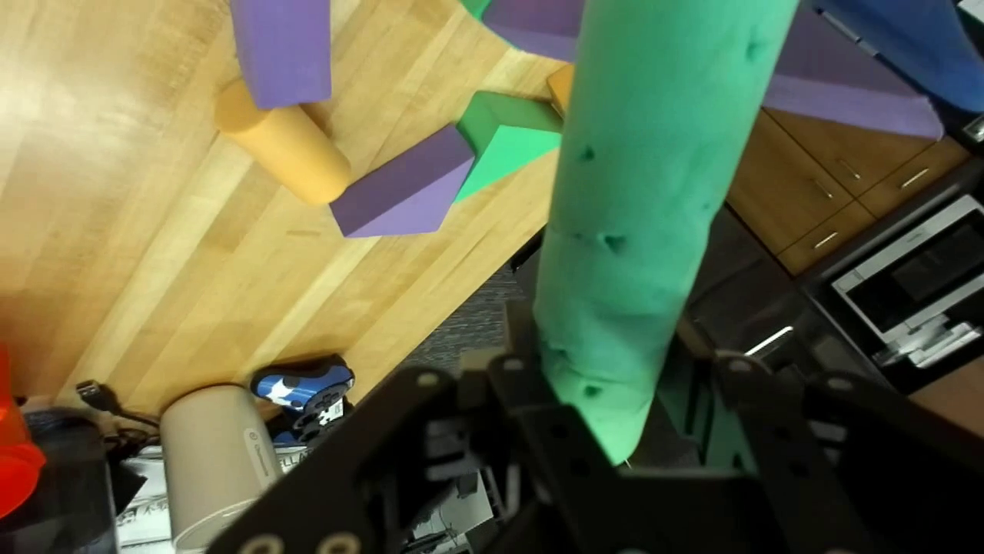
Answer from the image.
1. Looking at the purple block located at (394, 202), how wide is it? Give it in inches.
2 inches
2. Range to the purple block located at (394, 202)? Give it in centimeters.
38 centimeters
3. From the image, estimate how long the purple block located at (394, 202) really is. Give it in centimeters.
10 centimeters
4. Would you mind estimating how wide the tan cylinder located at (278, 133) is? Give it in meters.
0.04 meters
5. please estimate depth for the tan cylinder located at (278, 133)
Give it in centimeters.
29 centimeters
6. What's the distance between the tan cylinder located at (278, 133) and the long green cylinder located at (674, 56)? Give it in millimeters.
244 millimeters
